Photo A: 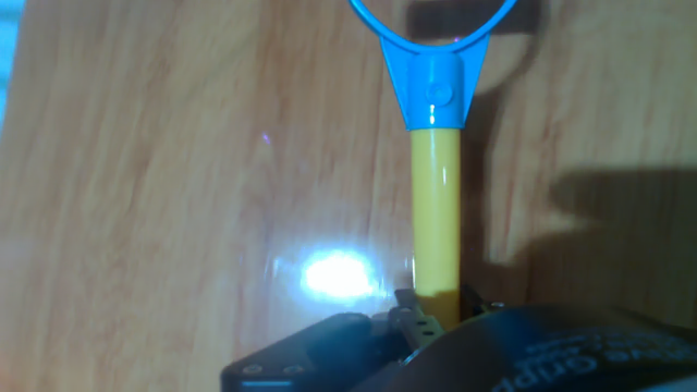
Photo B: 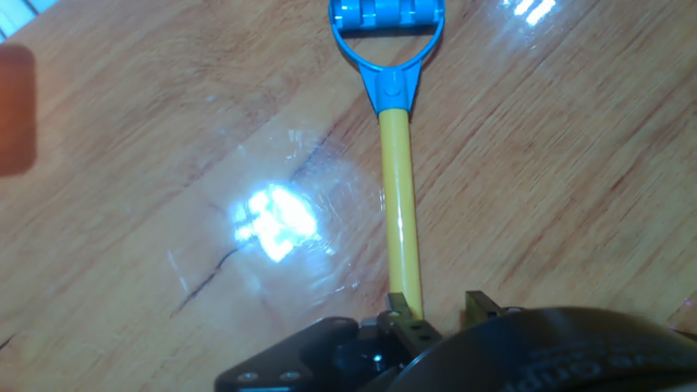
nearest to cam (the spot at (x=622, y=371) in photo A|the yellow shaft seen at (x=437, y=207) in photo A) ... spot at (x=622, y=371) in photo A
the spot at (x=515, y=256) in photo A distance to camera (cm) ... 27.8
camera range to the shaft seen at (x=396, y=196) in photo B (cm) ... 31.4
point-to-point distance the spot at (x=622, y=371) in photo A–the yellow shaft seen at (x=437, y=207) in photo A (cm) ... 10.0
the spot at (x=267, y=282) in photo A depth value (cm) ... 29.9
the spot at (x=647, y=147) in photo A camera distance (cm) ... 27.2
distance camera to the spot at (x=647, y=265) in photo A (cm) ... 26.7
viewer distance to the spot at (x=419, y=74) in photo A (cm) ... 17.3
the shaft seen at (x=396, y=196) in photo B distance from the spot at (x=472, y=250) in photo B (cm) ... 6.3
